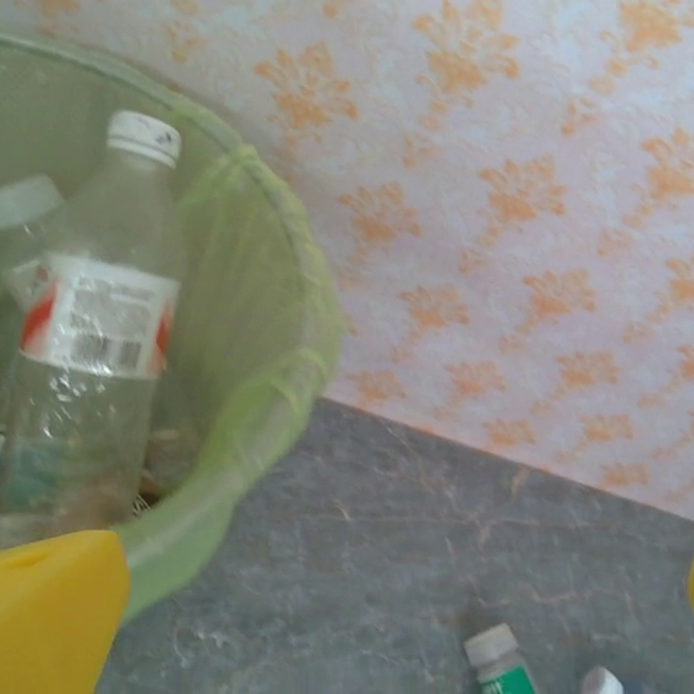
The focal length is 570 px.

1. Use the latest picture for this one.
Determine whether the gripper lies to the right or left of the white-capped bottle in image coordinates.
right
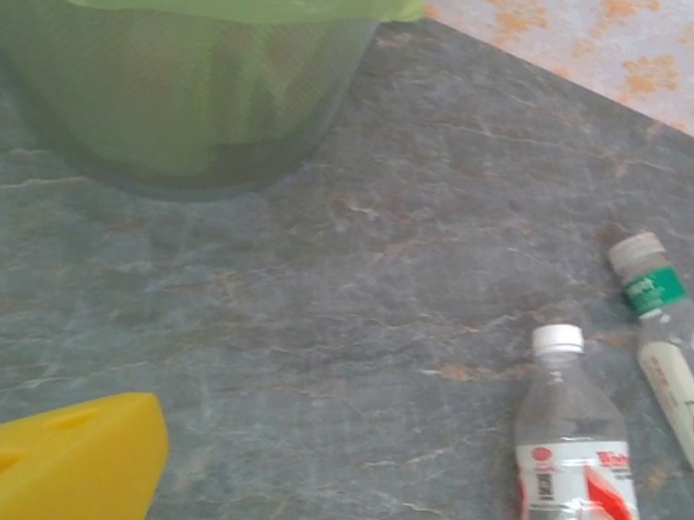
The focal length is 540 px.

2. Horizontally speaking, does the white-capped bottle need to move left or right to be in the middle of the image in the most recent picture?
left
